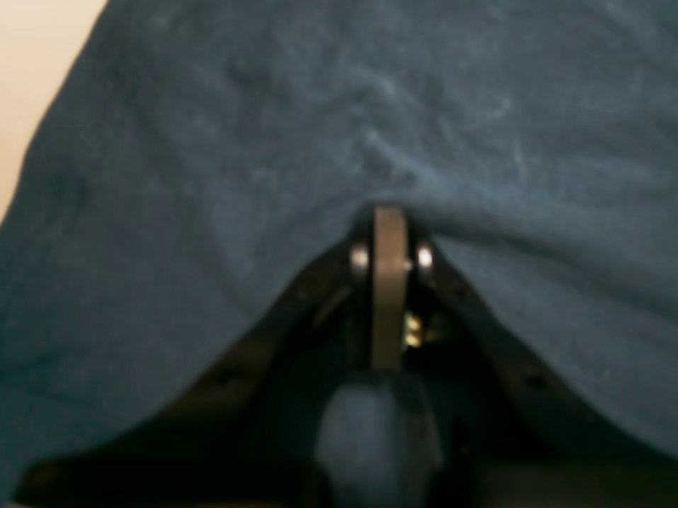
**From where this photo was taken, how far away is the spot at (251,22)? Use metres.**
0.133 m

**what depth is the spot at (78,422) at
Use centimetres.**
13.1 cm

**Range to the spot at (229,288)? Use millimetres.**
129 mm

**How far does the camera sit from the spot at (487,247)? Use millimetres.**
119 mm

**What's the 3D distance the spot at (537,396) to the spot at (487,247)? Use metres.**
0.068 m

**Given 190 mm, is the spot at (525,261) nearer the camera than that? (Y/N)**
Y

